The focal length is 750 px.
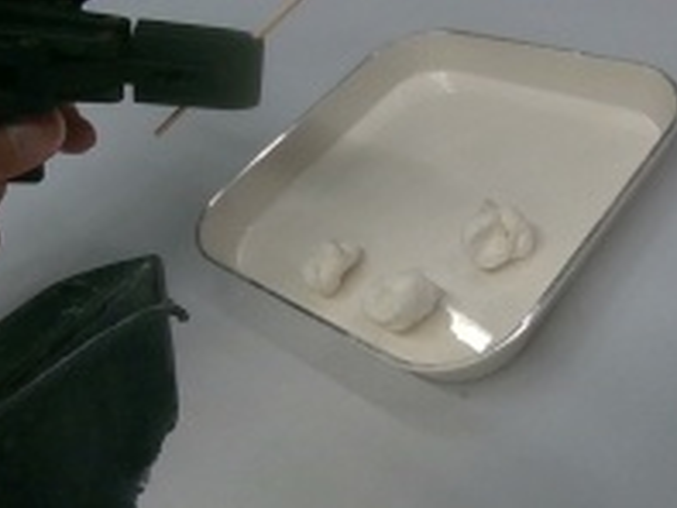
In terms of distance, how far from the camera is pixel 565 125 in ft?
0.93

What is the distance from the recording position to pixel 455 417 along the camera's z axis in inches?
8.63

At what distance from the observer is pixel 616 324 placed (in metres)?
0.22

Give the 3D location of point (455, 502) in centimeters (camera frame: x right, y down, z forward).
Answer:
(3.2, 6.8, 20.1)

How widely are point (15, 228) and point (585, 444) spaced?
0.970 ft

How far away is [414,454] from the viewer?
0.711ft

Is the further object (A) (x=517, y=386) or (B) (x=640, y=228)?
(B) (x=640, y=228)

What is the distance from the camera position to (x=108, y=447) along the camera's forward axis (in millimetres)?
77

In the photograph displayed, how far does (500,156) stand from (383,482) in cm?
13.6

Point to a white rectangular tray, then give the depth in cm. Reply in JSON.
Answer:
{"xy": [627, 87], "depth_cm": 27.0}

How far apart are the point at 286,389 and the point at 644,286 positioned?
121 millimetres

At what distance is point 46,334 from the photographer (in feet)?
0.24

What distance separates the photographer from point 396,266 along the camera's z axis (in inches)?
10.51

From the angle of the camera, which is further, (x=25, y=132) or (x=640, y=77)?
(x=640, y=77)

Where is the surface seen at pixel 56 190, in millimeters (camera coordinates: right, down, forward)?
(-137, -32, 396)

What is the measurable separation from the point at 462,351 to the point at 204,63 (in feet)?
0.39

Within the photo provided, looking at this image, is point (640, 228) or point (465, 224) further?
point (465, 224)

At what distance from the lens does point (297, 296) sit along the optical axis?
0.904ft
